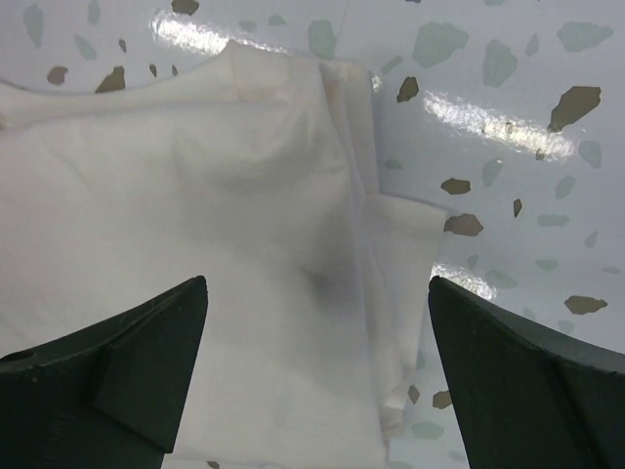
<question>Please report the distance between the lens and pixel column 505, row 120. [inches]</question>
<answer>The camera is separated from pixel column 505, row 120 by 7 inches.</answer>
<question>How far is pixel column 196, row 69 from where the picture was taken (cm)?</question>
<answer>In camera coordinates, pixel column 196, row 69 has a depth of 19 centimetres.</answer>
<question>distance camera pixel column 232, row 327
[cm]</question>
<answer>Measured from the camera, pixel column 232, row 327 is 20 centimetres away.</answer>
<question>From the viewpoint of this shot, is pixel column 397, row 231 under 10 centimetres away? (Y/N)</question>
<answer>N</answer>
